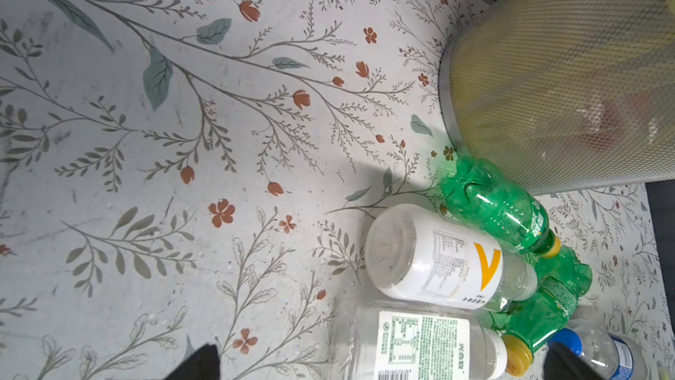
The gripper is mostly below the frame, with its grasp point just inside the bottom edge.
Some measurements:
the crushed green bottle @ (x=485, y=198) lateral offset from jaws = Right: 10.1 cm
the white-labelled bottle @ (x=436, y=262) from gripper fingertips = 14.0 cm
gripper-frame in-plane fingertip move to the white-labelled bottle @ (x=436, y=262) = Right: 4.1 cm, down: 6.5 cm
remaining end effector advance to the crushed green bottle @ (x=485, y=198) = 20.1 cm
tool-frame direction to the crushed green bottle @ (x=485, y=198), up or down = Down
